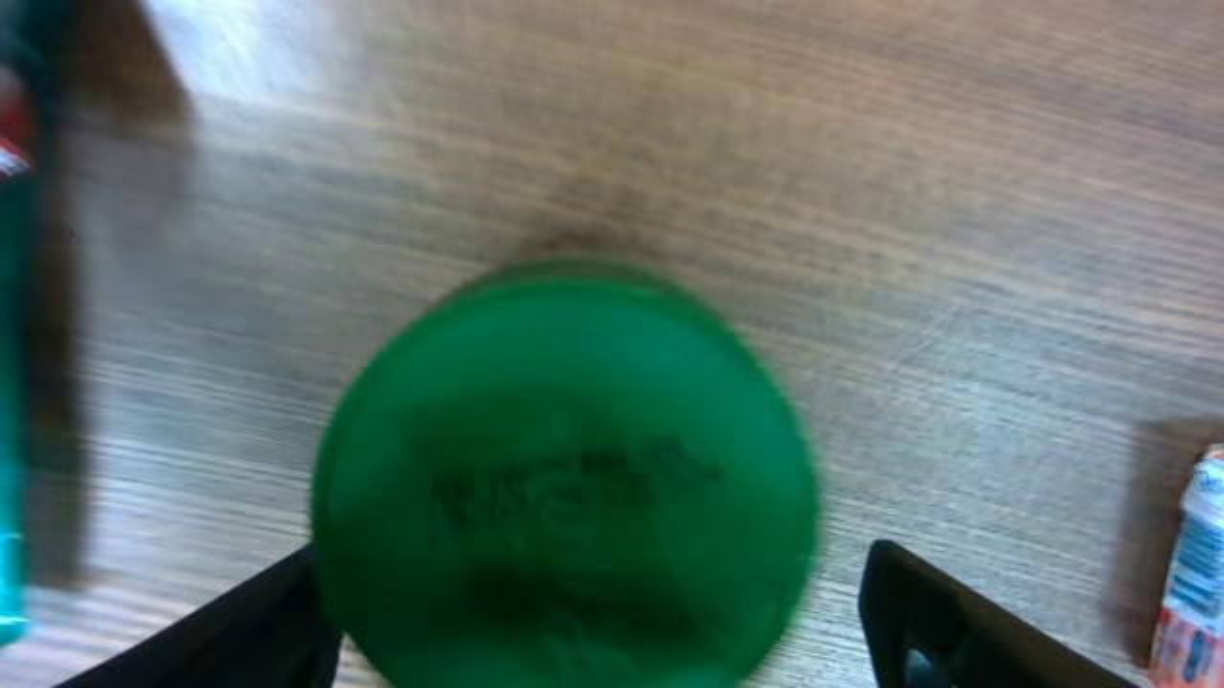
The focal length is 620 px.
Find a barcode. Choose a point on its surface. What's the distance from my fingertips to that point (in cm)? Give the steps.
Where the fingertips would meet: pixel (604, 570), depth ≈ 9.5 cm
Barcode: pixel (1200, 545), depth ≈ 16.8 cm
Forward = object depth − fingertip depth = 16.8 − 9.5 = 7.3 cm
Right of the fingertips ≈ 16.2 cm
Down from the fingertips ≈ 2.0 cm
Total distance = √(forward² + right² + down²) = √(7.3² + 16.2² + 2.0²) = 17.9 cm
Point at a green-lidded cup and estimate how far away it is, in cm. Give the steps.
Position in the image: (563, 503)
Opposite edges: (316, 473), (813, 473)
Size in the image = 813 − 316 = 497 px
Actual size ≈ 6.0 cm
Distance = focal length × actual size / size in the image = 620 × 6.0 / 497 = 7.5 cm
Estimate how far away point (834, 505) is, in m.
0.17
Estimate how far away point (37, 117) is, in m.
0.15
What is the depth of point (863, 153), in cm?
15.2
